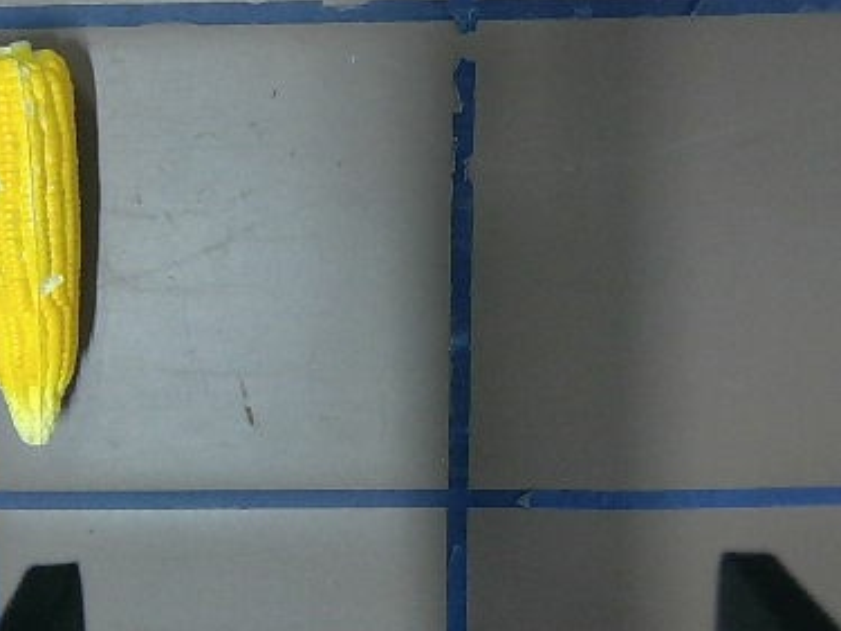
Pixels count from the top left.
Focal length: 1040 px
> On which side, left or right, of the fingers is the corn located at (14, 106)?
left
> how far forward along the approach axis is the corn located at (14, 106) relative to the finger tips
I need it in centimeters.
28.2
